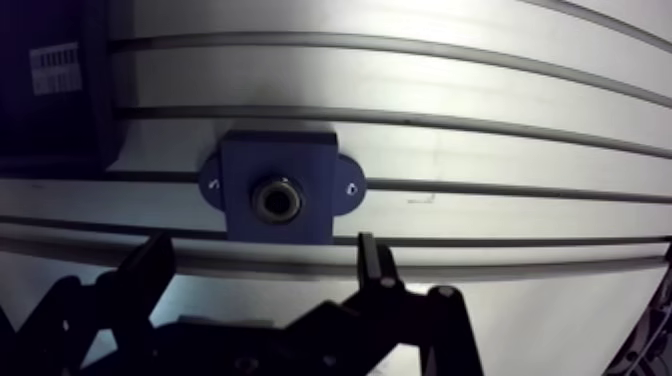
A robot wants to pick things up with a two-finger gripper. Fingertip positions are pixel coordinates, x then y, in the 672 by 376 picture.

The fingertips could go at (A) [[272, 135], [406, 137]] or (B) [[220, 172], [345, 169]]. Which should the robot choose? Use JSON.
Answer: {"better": "B", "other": "finger_hits_object"}

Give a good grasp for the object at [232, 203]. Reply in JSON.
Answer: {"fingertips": [[217, 182], [344, 186]]}

